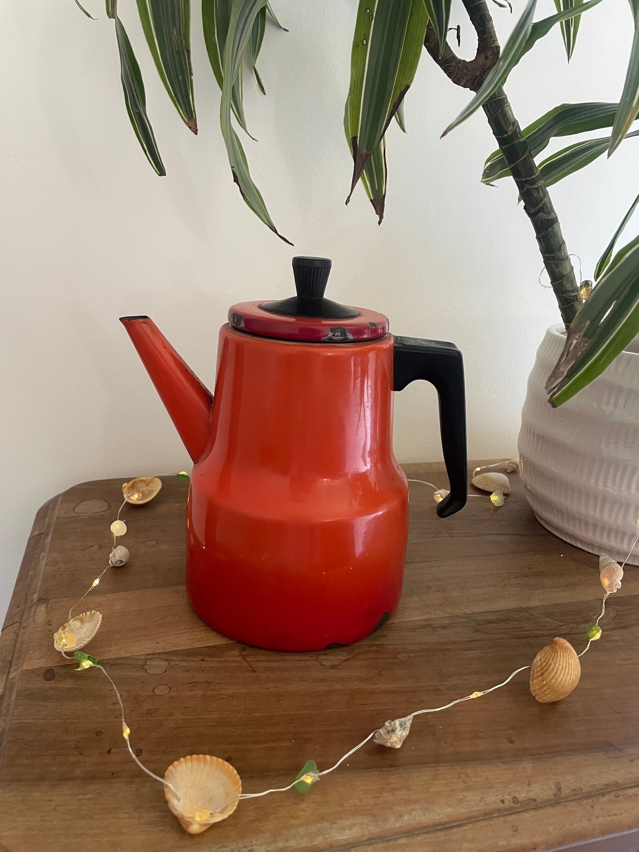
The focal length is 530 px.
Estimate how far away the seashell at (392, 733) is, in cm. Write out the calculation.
Edge pixels: (373, 740), (412, 715)
True span ≈ 2.7 cm
Span in pixels = √((412 - 373)² + (740 - 715)²) = 46 px
Depth = focal length × true span / span in pixels = 530 × 2.7 / 46 = 31.1 cm
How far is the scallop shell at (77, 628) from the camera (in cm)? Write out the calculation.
Edge pixels: (57, 649), (100, 612)
True span ≈ 3.9 cm
Span in pixels = √((100 - 57)² + (649 - 612)²) = 57 px
Depth = focal length × true span / span in pixels = 530 × 3.9 / 57 = 36.3 cm
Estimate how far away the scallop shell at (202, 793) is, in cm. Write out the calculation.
Edge pixels: (198, 754), (198, 833)
True span ≈ 4.0 cm
Span in pixels = 833 - 754 = 79 px
Depth = focal length × true span / span in pixels = 530 × 4.0 / 79 = 26.8 cm
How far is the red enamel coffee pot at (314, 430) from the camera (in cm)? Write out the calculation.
Edge pixels: (294, 256), (294, 650)
True span ≈ 27.1 cm
Span in pixels = 650 - 256 = 394 px
Depth = focal length × true span / span in pixels = 530 × 27.1 / 394 = 36.5 cm
